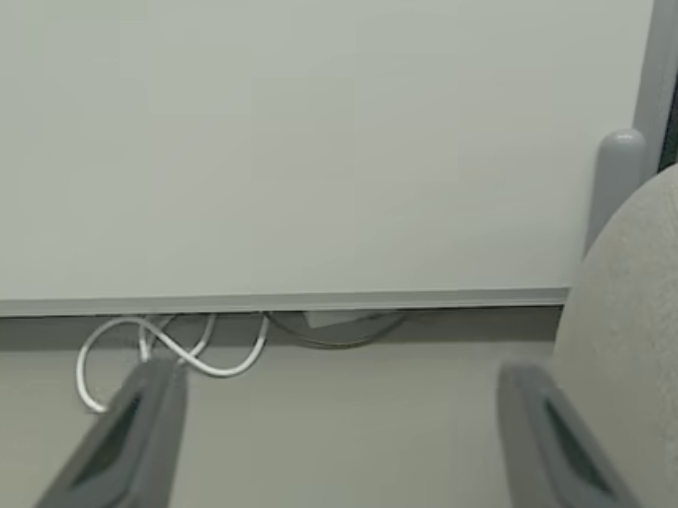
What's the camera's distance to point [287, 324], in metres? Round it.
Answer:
0.86
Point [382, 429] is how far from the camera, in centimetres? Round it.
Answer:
73
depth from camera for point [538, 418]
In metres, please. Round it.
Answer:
0.09
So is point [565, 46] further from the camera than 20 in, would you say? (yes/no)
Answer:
yes
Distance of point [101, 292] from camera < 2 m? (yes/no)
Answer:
yes
